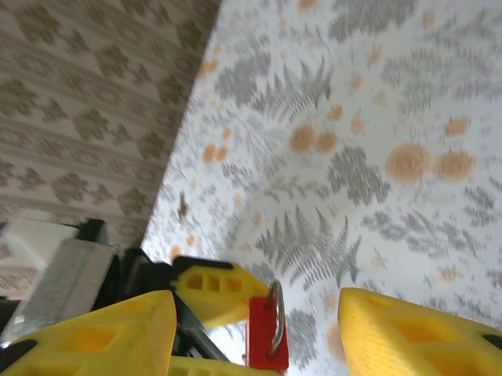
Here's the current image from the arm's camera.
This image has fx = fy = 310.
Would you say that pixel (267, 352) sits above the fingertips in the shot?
no
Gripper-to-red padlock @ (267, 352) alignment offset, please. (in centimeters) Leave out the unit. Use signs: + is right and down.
0.7, 7.5
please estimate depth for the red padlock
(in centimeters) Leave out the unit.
16.1
